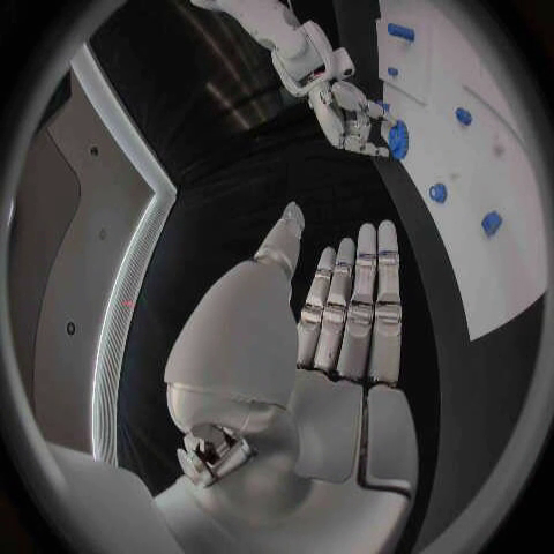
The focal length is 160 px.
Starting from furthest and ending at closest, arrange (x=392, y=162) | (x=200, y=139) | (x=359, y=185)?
(x=200, y=139) → (x=359, y=185) → (x=392, y=162)

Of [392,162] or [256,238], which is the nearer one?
[392,162]

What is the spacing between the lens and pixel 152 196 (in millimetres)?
1099

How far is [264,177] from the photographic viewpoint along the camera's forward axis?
0.96m

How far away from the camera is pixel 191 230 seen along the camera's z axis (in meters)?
1.02

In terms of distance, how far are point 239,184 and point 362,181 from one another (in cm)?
80.5

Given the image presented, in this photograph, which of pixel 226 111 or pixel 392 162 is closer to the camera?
pixel 392 162

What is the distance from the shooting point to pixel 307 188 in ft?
2.62

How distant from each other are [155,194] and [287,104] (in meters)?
1.30

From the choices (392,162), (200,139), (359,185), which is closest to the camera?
(392,162)

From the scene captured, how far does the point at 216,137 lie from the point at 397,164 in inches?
52.34

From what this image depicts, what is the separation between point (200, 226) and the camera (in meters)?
1.00

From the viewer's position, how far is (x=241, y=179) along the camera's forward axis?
1048 mm

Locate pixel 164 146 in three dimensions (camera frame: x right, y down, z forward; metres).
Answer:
(-1.069, -0.968, 1.028)

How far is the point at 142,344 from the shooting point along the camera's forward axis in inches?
29.88

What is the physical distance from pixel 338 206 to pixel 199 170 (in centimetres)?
132.7

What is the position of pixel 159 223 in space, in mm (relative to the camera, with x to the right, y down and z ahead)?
(-1108, -394, 1172)

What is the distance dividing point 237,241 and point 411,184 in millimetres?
772

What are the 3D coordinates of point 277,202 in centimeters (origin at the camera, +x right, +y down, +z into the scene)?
(-1.4, -32.7, 83.4)

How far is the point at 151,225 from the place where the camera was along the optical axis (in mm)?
1096

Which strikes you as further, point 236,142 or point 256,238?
point 236,142

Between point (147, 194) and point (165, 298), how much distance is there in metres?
0.87

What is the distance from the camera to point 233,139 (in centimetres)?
106.5
